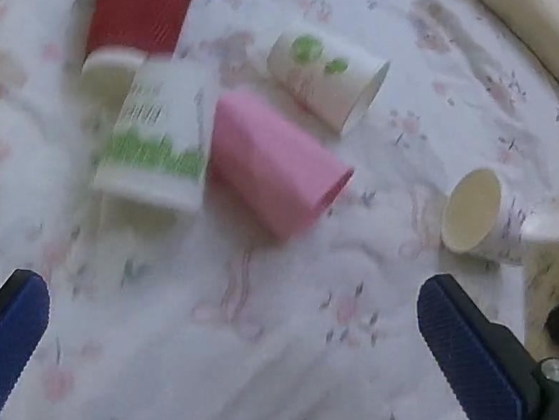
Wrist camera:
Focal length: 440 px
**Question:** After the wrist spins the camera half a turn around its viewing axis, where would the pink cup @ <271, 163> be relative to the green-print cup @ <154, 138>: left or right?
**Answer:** left

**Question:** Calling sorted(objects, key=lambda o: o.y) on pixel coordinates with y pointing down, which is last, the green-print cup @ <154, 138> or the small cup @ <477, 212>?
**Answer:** the small cup

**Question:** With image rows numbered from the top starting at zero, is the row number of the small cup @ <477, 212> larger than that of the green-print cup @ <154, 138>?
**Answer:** yes

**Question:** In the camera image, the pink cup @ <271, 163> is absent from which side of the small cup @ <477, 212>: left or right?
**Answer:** right

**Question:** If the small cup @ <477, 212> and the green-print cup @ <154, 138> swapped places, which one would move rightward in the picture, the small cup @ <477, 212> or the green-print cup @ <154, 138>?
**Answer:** the green-print cup

